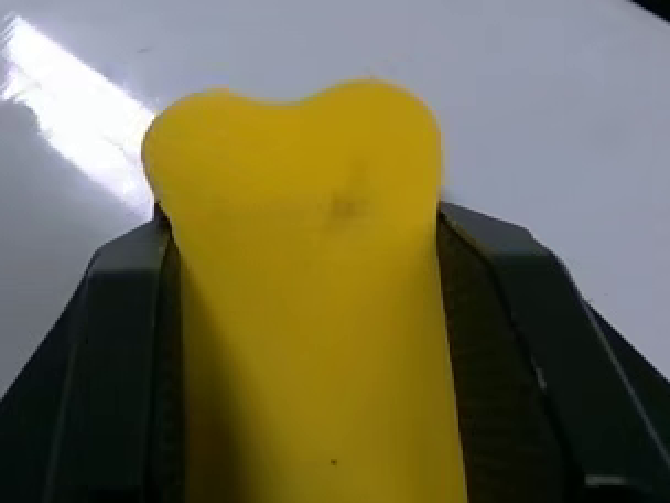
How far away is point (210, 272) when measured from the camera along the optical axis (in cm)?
9.3

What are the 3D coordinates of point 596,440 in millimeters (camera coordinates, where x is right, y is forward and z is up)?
(19, 68, -14)

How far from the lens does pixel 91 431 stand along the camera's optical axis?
65 mm

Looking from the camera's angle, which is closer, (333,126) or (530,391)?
(530,391)

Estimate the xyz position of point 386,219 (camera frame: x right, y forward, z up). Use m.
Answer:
(0.005, 0.097, 0.004)

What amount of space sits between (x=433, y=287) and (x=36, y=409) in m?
0.04

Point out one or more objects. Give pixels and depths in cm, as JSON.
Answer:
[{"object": "eraser", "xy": [300, 212], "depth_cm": 9.6}]

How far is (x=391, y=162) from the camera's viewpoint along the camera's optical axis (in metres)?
0.10

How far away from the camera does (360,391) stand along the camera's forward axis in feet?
0.30

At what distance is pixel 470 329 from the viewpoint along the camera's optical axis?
0.09m

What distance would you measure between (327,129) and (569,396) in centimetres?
4.5

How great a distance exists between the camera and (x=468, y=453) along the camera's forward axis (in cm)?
8.8

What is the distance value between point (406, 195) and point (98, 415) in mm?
46

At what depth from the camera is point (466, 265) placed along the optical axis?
3.48 inches

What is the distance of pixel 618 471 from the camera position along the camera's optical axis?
0.218 feet
